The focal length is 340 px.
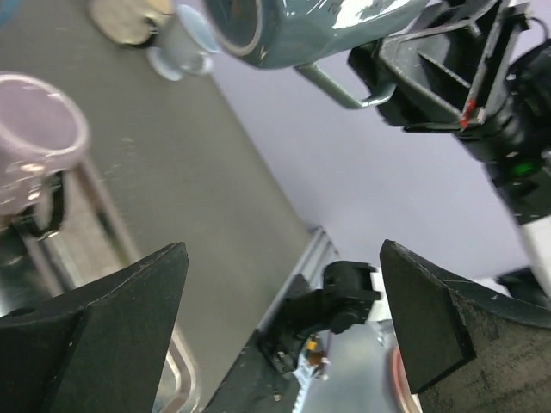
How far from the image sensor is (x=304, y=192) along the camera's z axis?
0.801 m

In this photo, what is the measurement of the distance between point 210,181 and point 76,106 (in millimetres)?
212

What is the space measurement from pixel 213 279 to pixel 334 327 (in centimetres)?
18.2

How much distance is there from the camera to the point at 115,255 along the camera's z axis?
0.350 metres

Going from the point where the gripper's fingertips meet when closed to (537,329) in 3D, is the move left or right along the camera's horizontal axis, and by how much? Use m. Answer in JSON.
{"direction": "right", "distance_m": 0.043}

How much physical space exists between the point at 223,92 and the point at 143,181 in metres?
0.368

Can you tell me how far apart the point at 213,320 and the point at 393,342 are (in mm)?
574

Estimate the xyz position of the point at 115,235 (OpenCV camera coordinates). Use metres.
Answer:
(-0.176, 0.030, 0.358)

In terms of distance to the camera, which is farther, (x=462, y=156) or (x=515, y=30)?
(x=462, y=156)

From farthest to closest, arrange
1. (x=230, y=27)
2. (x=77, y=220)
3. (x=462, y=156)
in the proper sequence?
(x=462, y=156) → (x=77, y=220) → (x=230, y=27)

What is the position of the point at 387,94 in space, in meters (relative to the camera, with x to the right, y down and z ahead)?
(0.069, -0.072, 0.214)

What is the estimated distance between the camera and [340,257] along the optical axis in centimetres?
83.0

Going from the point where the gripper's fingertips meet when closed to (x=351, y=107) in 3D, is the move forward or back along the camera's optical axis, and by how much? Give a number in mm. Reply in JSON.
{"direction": "forward", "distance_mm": 57}

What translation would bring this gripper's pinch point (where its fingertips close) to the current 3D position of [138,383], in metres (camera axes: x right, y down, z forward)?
(-0.044, 0.035, -0.047)

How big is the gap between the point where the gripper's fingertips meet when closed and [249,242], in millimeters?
412

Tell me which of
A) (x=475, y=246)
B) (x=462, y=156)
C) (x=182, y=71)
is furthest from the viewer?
(x=475, y=246)

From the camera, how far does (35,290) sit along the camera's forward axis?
0.915ft

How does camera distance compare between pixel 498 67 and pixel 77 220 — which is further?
pixel 77 220

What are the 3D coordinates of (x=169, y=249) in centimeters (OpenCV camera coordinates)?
(-4.4, 1.7, 13.2)

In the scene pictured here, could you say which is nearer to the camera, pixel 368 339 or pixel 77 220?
pixel 77 220

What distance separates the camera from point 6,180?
24.4cm

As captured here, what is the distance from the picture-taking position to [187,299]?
0.402 meters

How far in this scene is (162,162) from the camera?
47.3cm

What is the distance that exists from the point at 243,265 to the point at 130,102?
286 mm

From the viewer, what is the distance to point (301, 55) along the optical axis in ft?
0.512

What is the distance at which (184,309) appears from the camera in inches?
15.45

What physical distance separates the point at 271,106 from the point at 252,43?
63.0 centimetres
